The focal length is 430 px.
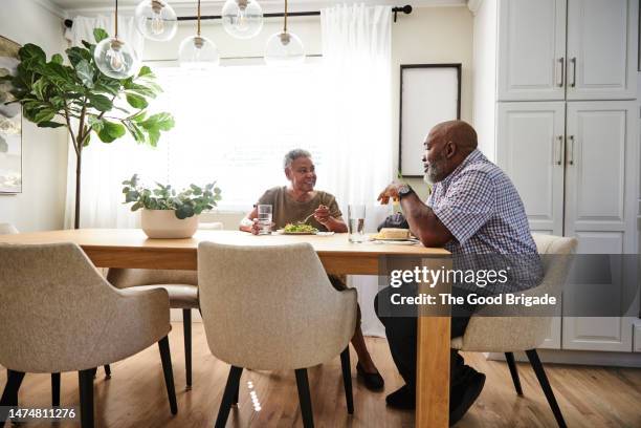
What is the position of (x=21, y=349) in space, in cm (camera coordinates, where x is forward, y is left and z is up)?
(139, 97, -44)

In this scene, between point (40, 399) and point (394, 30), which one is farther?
point (394, 30)

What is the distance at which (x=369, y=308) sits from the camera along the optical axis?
3.24m

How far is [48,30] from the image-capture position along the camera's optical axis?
3516 mm

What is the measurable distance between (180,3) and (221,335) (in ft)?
9.92

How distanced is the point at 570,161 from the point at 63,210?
3.95 metres

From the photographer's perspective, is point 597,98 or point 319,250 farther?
point 597,98

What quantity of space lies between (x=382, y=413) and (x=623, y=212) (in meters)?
1.89

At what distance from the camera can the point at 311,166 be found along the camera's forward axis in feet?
8.67

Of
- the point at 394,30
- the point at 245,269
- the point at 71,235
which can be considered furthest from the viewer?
the point at 394,30

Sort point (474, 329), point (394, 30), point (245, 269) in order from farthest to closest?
point (394, 30) > point (474, 329) > point (245, 269)

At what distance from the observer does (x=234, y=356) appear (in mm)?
1410

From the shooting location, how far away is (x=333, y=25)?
3.27 metres

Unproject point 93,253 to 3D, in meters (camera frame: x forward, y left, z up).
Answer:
(1.61, 0.85, -0.15)

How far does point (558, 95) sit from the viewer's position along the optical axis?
2590 millimetres

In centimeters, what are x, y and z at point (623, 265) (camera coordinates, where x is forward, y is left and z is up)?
(258, -183, -31)

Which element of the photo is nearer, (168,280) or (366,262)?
(366,262)

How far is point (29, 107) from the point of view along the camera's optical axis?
293 cm

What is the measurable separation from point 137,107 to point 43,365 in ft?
7.58

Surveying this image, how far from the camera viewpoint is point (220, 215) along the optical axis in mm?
3584

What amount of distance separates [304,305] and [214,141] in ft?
8.39

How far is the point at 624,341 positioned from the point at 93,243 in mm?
2922

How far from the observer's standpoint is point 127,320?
150 centimetres
